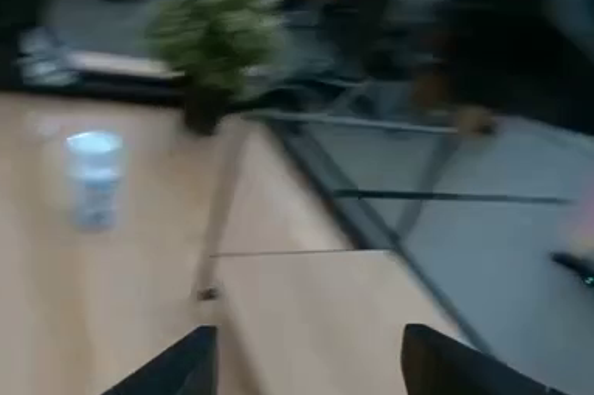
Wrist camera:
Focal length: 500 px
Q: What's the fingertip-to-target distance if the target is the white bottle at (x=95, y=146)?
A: Measured at the fingertips, my distance to the white bottle at (x=95, y=146) is 39.4 centimetres.
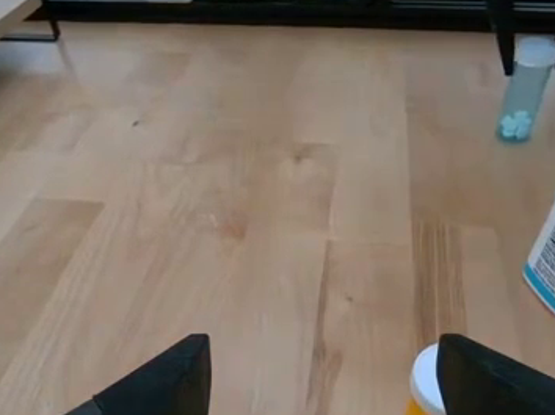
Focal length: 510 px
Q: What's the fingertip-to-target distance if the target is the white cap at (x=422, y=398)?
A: Measured at the fingertips, my distance to the white cap at (x=422, y=398) is 5.8 centimetres.
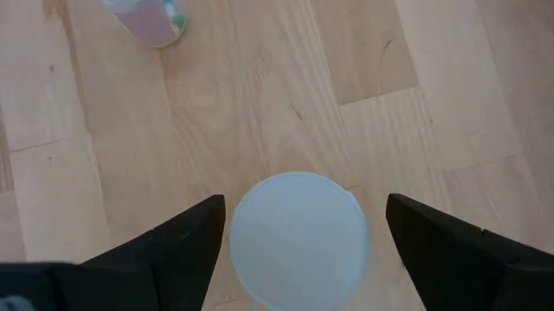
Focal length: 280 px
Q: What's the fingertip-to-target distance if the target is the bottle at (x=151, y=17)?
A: Measured at the fingertips, my distance to the bottle at (x=151, y=17) is 11.4 centimetres.
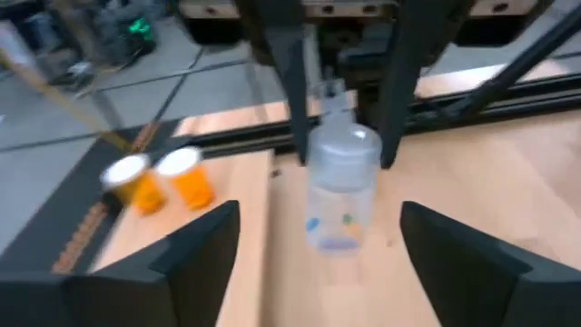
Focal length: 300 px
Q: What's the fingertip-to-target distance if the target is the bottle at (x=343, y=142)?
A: Measured at the fingertips, my distance to the bottle at (x=343, y=142) is 3.3 centimetres.
